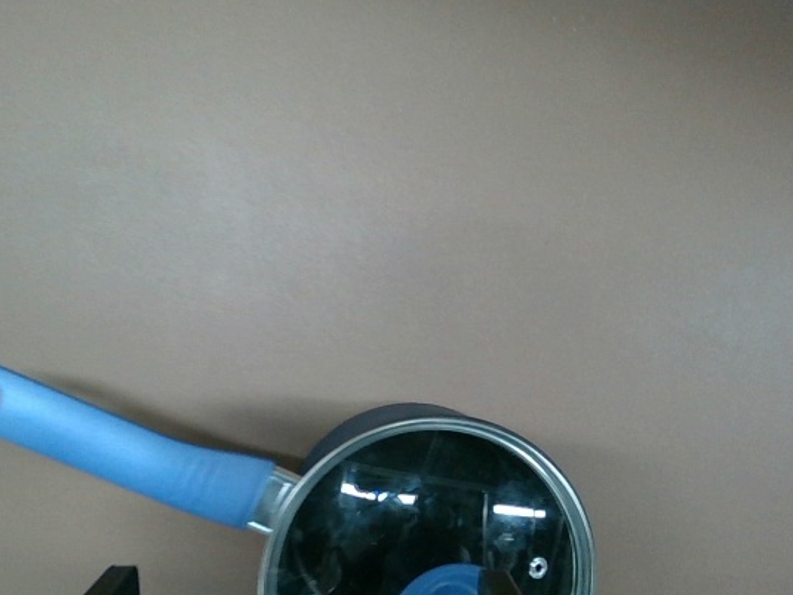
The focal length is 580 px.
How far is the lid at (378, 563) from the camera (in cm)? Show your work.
Real size: about 16.7 cm
Edges: (264, 563), (592, 563)
Size in the image = 592 - 264 = 328 px
Distance = focal length * real size / size in the image = 580 * 16.7 / 328 = 29.5 cm
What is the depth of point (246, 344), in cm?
35.3
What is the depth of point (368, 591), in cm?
30.0
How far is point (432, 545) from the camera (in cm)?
30.2
